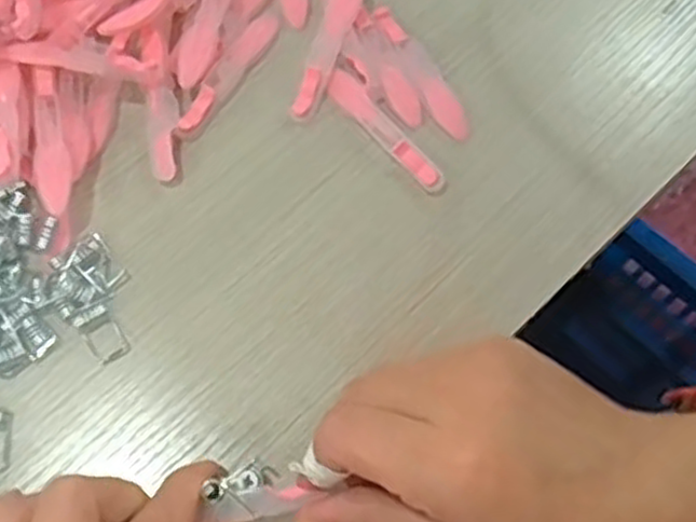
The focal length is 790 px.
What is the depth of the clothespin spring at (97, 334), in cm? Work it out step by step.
Edges: (87, 306), (114, 361)
Physical span ≈ 2.5 cm
Apparent span = √((114 - 87)² + (361 - 306)²) = 61 px
Depth = focal length × physical span / apparent span = 790 × 2.5 / 61 = 32.4 cm
